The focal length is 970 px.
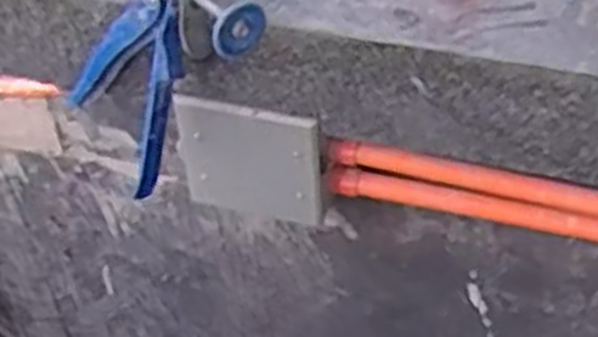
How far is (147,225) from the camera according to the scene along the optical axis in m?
1.056

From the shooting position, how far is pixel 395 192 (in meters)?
0.853

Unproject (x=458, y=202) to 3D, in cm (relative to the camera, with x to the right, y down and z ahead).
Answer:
(13.8, 2.9, 83.0)

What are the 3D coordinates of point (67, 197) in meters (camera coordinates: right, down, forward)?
(-0.247, 0.031, 1.049)

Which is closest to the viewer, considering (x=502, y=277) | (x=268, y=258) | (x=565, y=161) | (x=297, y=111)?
(x=565, y=161)

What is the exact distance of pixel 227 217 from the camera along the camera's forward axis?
97.9 cm

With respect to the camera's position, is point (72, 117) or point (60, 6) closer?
point (60, 6)

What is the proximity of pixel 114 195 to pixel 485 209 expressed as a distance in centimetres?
40.5

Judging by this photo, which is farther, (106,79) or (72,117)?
(72,117)

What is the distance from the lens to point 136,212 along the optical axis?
3.412 feet

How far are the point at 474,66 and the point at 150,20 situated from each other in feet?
0.797

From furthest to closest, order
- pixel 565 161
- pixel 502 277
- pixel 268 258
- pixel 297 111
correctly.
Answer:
pixel 268 258 → pixel 502 277 → pixel 297 111 → pixel 565 161

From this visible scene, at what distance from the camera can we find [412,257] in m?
0.938

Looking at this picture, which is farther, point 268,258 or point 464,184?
point 268,258

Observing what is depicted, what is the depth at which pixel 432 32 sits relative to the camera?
67.2cm

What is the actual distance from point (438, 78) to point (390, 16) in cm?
6.1

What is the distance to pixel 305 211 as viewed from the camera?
846 mm

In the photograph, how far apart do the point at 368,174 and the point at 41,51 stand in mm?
292

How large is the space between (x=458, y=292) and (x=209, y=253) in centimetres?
27.6

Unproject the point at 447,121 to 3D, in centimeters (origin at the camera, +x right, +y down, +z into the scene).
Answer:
(11.0, -3.5, 71.3)

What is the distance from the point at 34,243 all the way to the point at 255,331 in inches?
10.83

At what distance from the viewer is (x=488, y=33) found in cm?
66.2

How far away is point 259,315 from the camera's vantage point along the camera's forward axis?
1101 mm
